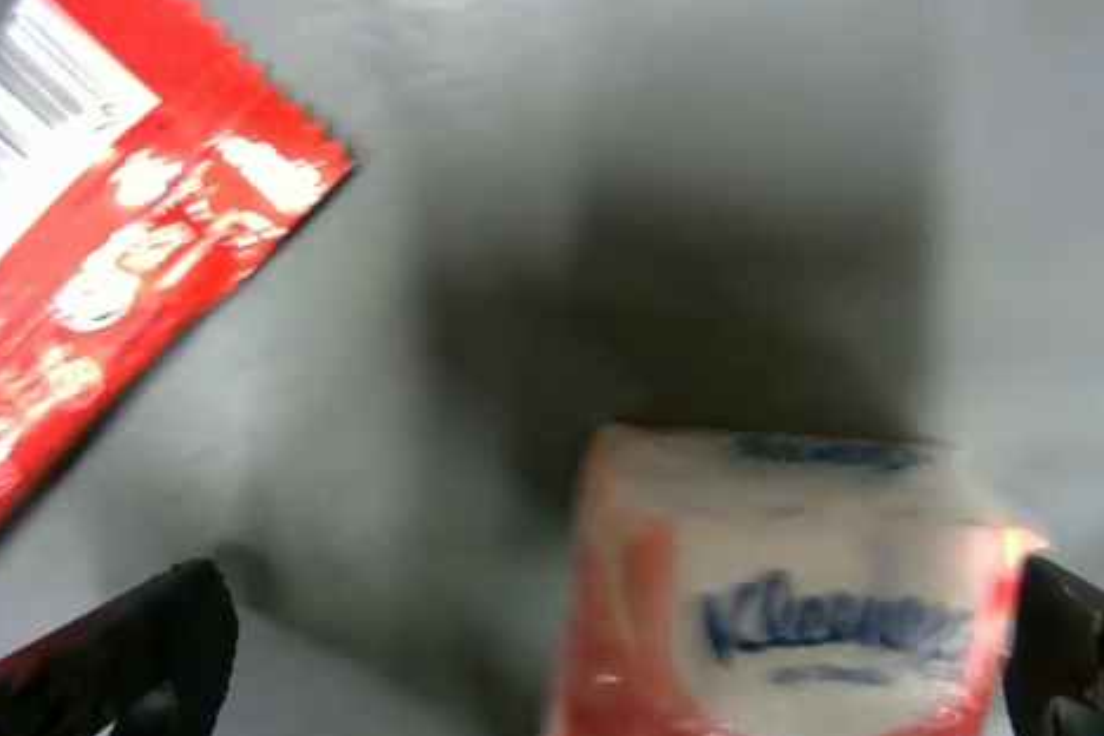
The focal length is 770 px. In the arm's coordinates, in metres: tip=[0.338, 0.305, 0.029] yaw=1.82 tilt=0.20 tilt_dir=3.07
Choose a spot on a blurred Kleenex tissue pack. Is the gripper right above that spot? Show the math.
Blurred Kleenex tissue pack: pixel (807, 609)
Going straight down, the gripper lands at: (611, 600)
Offset right in the picture ~ 0.018 m
Offset up in the picture ~ 0.013 m
Picture right, in the arm's axes = (cos(yaw), sin(yaw)) = (cos(1.82), sin(1.82)) = (-0.247, 0.969)
Picture up, in the arm's axes = (-sin(yaw), cos(yaw)) = (-0.969, -0.247)
Move = offset right * picture right + offset up * picture up = 0.018 * (-0.247, 0.969) + 0.013 * (-0.969, -0.247) = (-0.017, 0.014) m
Target = tip + move = (0.338, 0.305) + (-0.017, 0.014) = (0.321, 0.319) m
Length of the move = sqrt((-0.017)**2 + 0.014**2) = 0.022 m
Lined up (within 0.02 m)? 0.022 >= 0.02, so no
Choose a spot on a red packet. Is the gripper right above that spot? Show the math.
Red packet: pixel (53, 258)
Going straight down, the gripper lands at: (611, 600)
Offset right in the picture ~ -0.062 m
Offset up in the picture ~ 0.043 m
Picture right, in the arm's axes = (cos(yaw), sin(yaw)) = (cos(1.82), sin(1.82)) = (-0.247, 0.969)
Picture up, in the arm's axes = (-sin(yaw), cos(yaw)) = (-0.969, -0.247)
Move = offset right * picture right + offset up * picture up = -0.062 * (-0.247, 0.969) + 0.043 * (-0.969, -0.247) = (-0.026, -0.071) m
Target = tip + move = (0.338, 0.305) + (-0.026, -0.071) = (0.312, 0.234) m
Length of the move = sqrt((-0.026)**2 + (-0.071)**2) = 0.076 m
Lined up (within 0.02 m)? 0.076 >= 0.02, so no
